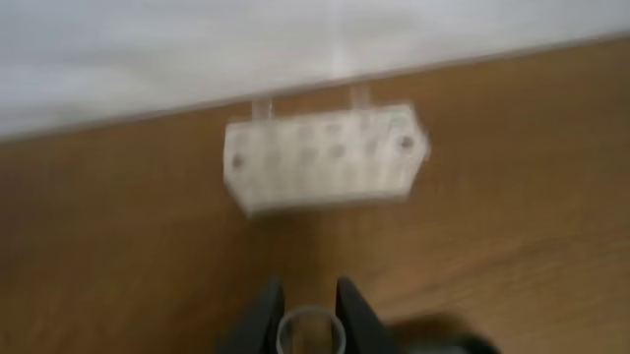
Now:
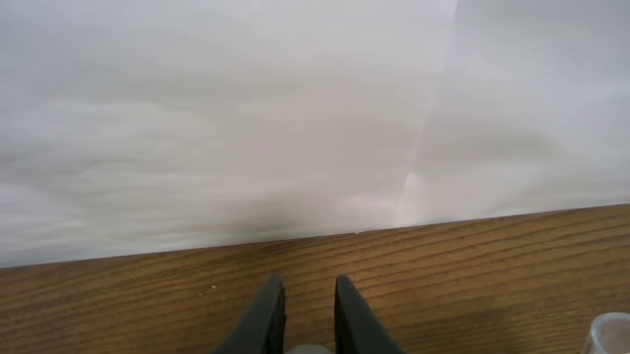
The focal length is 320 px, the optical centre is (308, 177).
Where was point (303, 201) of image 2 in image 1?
[281, 61]
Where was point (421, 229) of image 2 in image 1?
[357, 76]
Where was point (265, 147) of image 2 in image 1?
[255, 29]
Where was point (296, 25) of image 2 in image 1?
out of view
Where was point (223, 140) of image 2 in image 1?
[231, 26]
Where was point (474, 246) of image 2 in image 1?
[387, 85]
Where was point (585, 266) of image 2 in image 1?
[447, 93]
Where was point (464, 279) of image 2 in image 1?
[375, 103]
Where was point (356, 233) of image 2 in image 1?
[316, 81]
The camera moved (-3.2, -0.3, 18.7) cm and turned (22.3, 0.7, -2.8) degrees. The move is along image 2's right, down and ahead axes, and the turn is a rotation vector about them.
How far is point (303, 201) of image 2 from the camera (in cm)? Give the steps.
In image 1: (281, 61)
Lens distortion: small
Corrected for the turn = (281, 61) rotated by (-22.3, -0.7, 2.8) degrees = (281, 189)
Disparity in x = 281 - 303 = -22 px
Pixels from centre = 281 - 308 = -27 px
Depth = (focal length × move right - pixels from centre × move ahead) / disparity = (320 × (-3.2) - (-27) × 18.7) / (-22) = (-1024 - (-504.9)) / (-22) = -519.1 / (-22) = 23.6 cm
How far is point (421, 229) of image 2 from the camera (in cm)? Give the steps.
In image 1: (357, 76)
Lens distortion: small
Corrected for the turn = (357, 76) rotated by (-22.3, -0.7, 2.8) degrees = (353, 206)
Disparity in x = 353 - 421 = -68 px
Pixels from centre = 353 - 308 = 45 px
Depth = (focal length × move right - pixels from centre × move ahead) / disparity = (320 × (-3.2) - 45 × 18.7) / (-68) = (-1024 - 841.5) / (-68) = -1865.5 / (-68) = 27.4 cm
